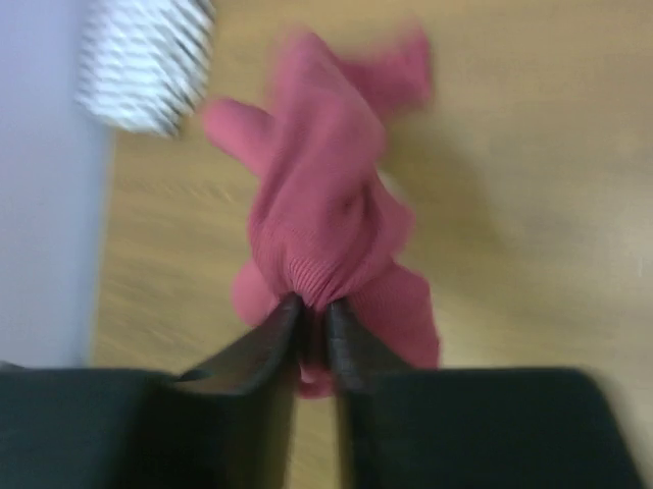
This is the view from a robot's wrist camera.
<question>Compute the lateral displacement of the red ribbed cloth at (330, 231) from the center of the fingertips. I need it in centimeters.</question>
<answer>Right 0.6 centimeters.</answer>
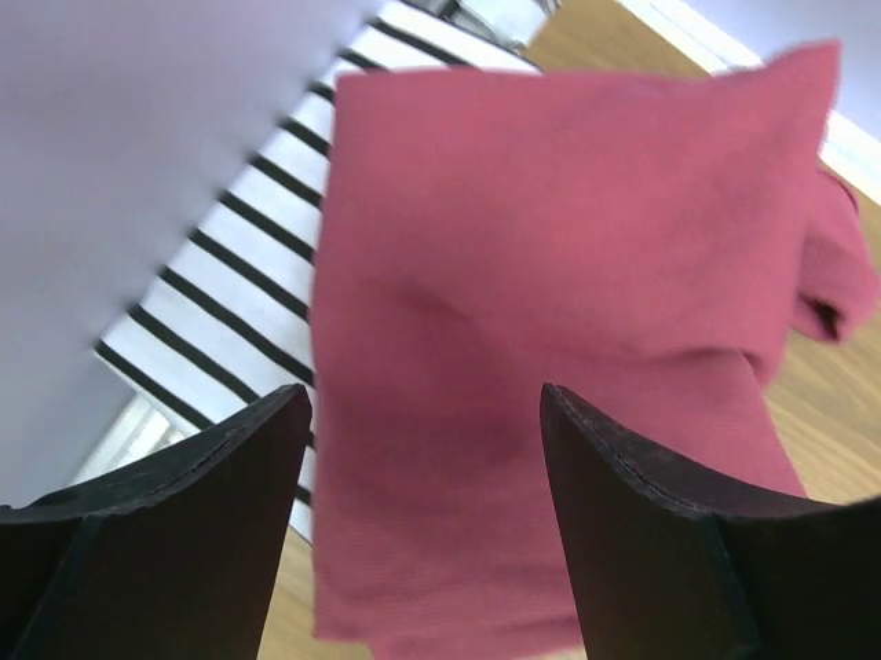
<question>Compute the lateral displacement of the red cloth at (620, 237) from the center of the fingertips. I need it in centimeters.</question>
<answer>Right 6.7 centimeters.</answer>
